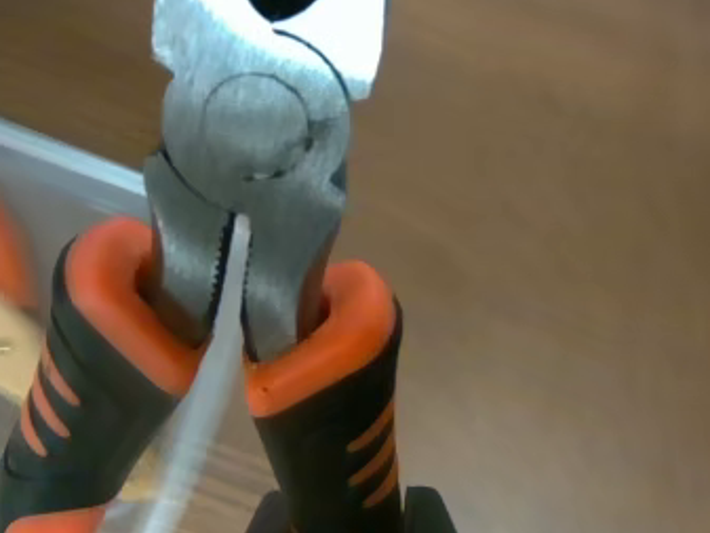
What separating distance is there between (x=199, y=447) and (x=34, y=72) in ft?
0.700

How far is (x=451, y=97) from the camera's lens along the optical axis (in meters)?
0.371

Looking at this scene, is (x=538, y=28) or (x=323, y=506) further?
(x=538, y=28)

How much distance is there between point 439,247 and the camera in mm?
365

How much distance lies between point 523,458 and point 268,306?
322 mm

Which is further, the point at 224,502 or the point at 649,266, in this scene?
the point at 649,266

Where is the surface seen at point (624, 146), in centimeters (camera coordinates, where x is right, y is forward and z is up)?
(14.7, 37.7, 6.5)

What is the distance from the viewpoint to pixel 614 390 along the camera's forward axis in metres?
0.368

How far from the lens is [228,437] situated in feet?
1.148

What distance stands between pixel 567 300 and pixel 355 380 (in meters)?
0.320

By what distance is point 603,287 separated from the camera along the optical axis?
1.219 feet

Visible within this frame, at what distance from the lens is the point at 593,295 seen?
371 millimetres

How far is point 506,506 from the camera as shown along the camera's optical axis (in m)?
0.360

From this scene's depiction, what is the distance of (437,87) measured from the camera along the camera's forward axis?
371mm

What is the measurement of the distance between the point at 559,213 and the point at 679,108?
91 mm

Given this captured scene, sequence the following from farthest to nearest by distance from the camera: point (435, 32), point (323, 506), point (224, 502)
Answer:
1. point (435, 32)
2. point (224, 502)
3. point (323, 506)

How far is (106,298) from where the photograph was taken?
7.0 cm

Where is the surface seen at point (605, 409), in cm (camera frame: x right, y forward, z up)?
(13.4, 36.7, -7.7)

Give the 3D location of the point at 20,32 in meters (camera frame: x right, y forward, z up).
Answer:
(-0.176, 0.353, 0.123)

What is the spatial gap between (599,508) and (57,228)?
1.049ft

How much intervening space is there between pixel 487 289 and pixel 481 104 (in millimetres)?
100

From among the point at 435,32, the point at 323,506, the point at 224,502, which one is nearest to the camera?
the point at 323,506

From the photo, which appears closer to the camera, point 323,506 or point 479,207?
point 323,506
